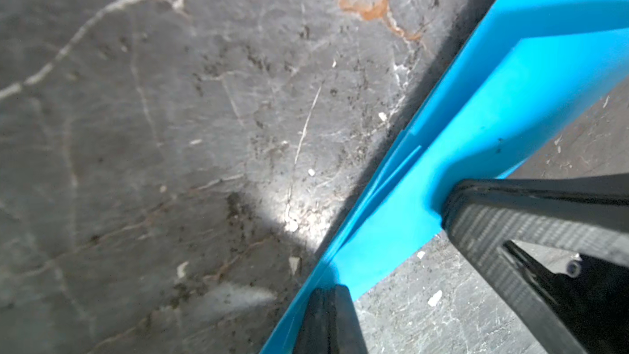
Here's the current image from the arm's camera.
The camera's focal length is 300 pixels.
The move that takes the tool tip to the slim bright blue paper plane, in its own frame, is 4.3 centimetres to the right, 4.2 centimetres up and 2.5 centimetres forward.
